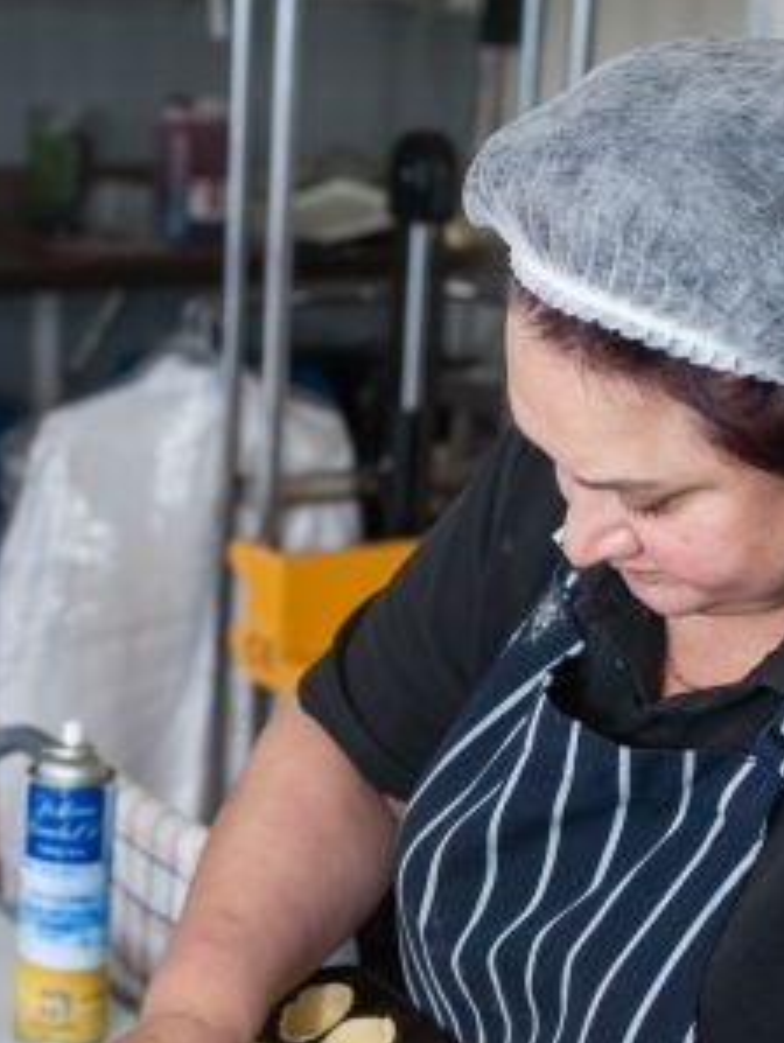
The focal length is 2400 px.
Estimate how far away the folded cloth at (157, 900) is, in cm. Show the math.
Opposite edges: (148, 793), (137, 1000)
Real span ≈ 17.6 cm
Apparent span = √((148 − 137)² + (1000 − 793)²) = 207 px
Depth = focal length × real span ÷ apparent span = 2400 × 17.6 ÷ 207 = 204.1 cm
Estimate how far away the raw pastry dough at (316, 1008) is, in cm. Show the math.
Opposite edges: (281, 1040), (346, 983)
Real span ≈ 5.5 cm
Apparent span = √((346 − 281)² + (1040 − 983)²) = 86 px
Depth = focal length × real span ÷ apparent span = 2400 × 5.5 ÷ 86 = 153.5 cm
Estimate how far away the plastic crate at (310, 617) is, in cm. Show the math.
Opposite edges: (228, 547), (415, 546)
Real span ≈ 25.6 cm
Apparent span = √((415 − 228)² + (547 − 546)²) = 187 px
Depth = focal length × real span ÷ apparent span = 2400 × 25.6 ÷ 187 = 328.6 cm
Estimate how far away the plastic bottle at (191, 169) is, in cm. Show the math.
Opposite edges: (188, 95), (188, 240)
Real span ≈ 30.8 cm
Apparent span = 240 − 95 = 145 px
Depth = focal length × real span ÷ apparent span = 2400 × 30.8 ÷ 145 = 509.8 cm
